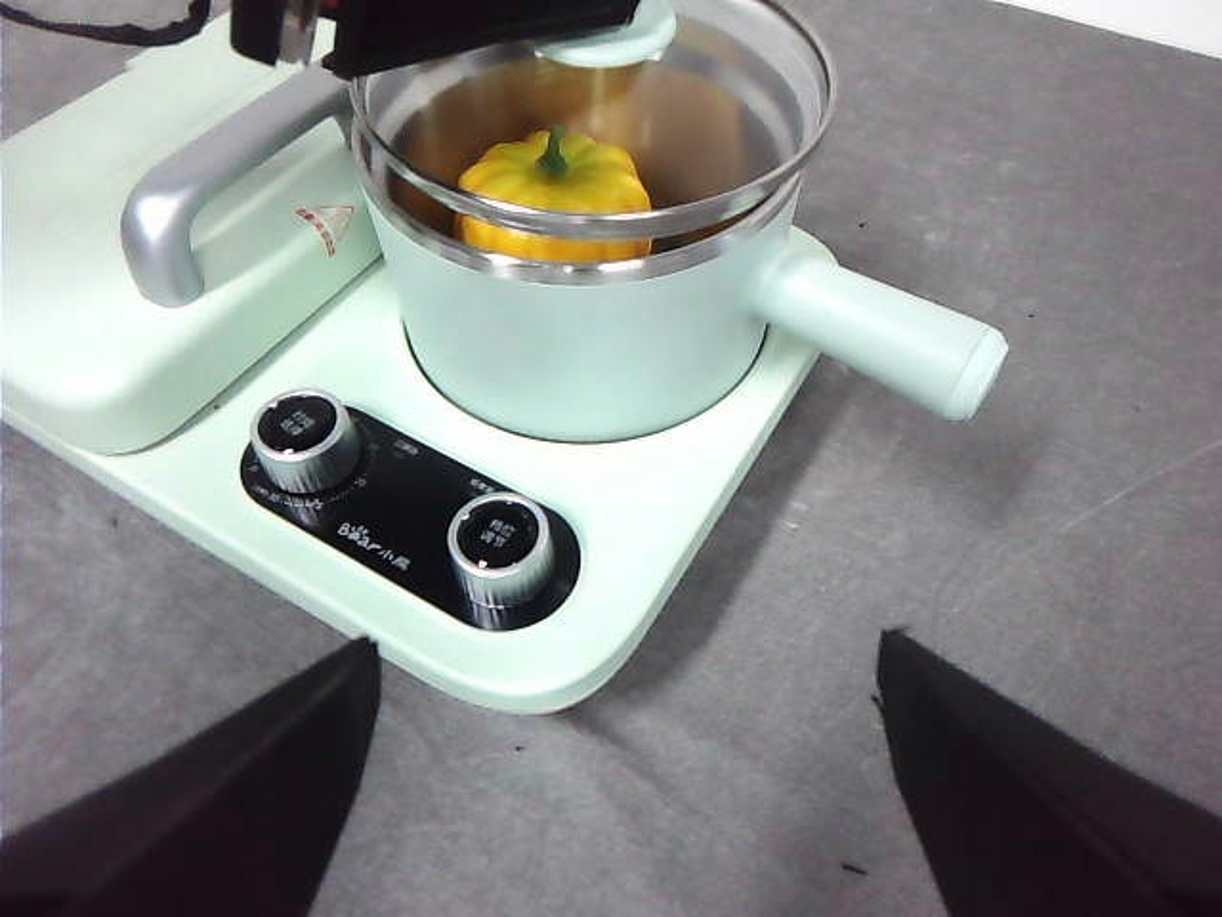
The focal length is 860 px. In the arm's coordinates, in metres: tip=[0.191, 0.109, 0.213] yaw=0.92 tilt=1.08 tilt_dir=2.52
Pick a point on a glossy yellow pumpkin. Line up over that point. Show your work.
Glossy yellow pumpkin: pixel (554, 170)
Spot straight below the gripper: below the picture
Error right in the picture ≈ -0.033 m
Error up in the picture ≈ 0.249 m
Picture right, in the arm's axes = (cos(yaw), sin(yaw)) = (cos(0.92), sin(0.92)) = (0.606, 0.796)
Picture up, in the arm's axes = (-sin(yaw), cos(yaw)) = (-0.796, 0.606)
Move = error right × picture right + error up × picture up = -0.033 × (0.606, 0.796) + 0.249 × (-0.796, 0.606) = (-0.218, 0.125) m
Goal = tip + move = (0.191, 0.109) + (-0.218, 0.125) = (-0.027, 0.234) m
Length of the move = √((-0.218)² + 0.125²) = 0.251 m
Lined up before moving (within 0.02 m)? 0.251 ≥ 0.02, so no
